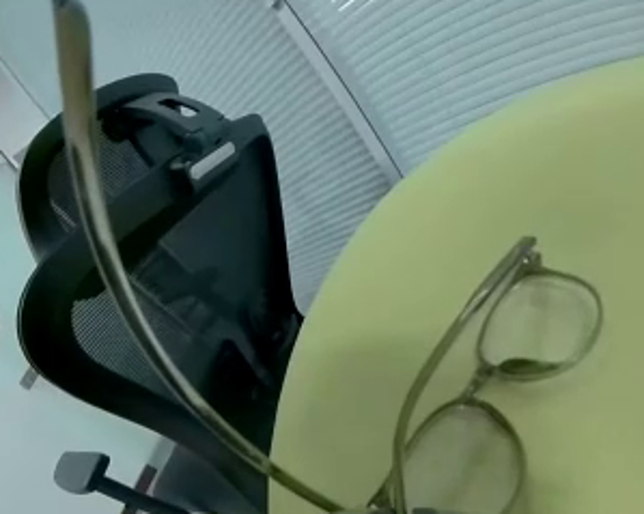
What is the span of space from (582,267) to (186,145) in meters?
0.364

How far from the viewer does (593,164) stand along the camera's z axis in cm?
18.7

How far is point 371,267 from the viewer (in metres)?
0.267

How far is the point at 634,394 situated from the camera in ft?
0.228

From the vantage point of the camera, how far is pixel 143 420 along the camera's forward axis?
0.329 m

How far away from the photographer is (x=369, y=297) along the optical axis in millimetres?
230

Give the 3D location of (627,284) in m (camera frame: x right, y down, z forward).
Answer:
(0.129, 0.004, 0.103)

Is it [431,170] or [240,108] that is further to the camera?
[240,108]

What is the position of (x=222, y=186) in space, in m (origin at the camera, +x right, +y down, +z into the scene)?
(-0.140, -0.103, 0.481)

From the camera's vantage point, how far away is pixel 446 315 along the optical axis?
6.38 inches

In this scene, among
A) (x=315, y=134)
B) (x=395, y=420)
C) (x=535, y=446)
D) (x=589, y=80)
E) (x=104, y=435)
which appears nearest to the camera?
(x=535, y=446)

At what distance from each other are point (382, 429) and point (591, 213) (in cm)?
16.8

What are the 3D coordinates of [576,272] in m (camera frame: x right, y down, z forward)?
(0.120, 0.001, 0.128)

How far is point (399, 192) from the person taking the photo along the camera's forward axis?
0.380 m

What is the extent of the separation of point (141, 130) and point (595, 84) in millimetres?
537

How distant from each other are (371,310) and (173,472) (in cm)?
76.6

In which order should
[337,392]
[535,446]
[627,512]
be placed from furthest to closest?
[337,392], [535,446], [627,512]

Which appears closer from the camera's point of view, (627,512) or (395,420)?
(627,512)

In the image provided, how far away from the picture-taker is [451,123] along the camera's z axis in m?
0.617

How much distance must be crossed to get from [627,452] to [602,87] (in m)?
0.439

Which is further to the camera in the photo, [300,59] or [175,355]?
[300,59]

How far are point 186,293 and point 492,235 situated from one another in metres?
0.398

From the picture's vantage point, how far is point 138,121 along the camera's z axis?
0.362 metres
